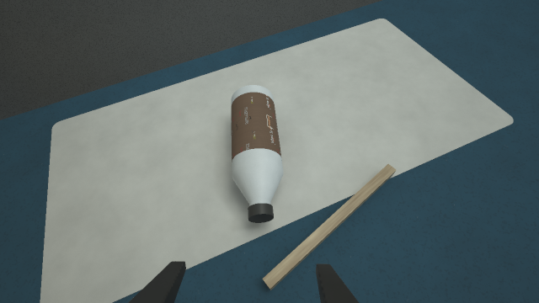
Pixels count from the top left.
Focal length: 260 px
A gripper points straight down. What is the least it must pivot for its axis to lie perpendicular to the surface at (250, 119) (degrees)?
4
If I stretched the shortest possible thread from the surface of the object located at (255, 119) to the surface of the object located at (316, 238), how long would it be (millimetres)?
42
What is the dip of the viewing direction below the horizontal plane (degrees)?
56
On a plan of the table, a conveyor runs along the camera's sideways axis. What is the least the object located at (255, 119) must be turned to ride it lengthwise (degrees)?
85
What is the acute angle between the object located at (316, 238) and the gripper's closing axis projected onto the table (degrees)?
41
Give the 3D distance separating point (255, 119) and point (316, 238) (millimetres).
167
